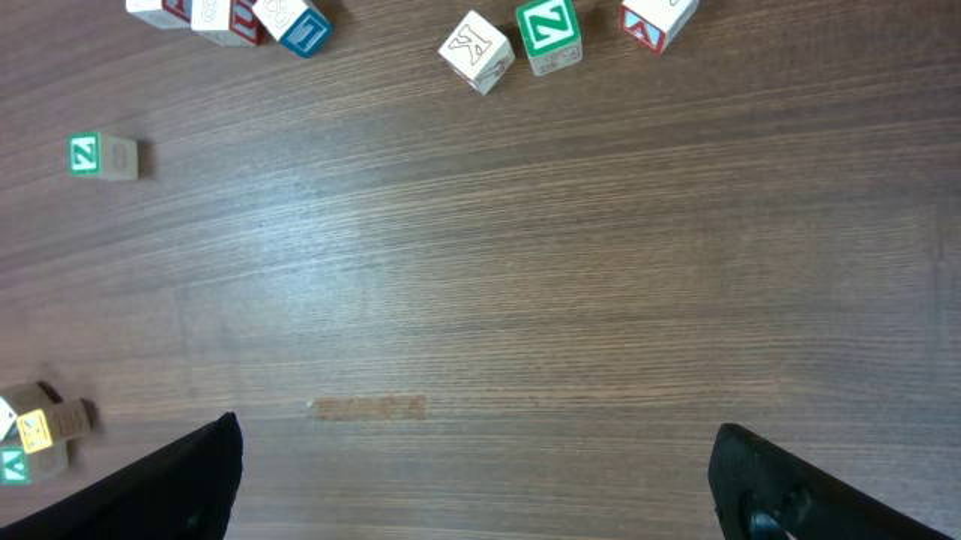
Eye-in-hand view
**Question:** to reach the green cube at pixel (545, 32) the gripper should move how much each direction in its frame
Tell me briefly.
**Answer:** 3.7 centimetres right, 7.9 centimetres up and 22.2 centimetres forward, gripper frame.

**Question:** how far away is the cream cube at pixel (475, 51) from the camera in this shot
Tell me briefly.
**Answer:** Maybe 27.4 centimetres.

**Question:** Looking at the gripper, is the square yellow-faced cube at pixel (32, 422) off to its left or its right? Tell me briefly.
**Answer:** I'm going with left.

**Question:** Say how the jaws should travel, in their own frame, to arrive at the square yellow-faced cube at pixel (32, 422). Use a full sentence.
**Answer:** It's 33.7 centimetres left, 18.6 centimetres down and 21.0 centimetres forward in the gripper's frame.

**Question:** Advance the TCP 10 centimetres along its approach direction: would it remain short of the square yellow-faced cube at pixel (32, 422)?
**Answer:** yep

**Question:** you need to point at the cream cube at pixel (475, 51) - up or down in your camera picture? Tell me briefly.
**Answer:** Shift up.

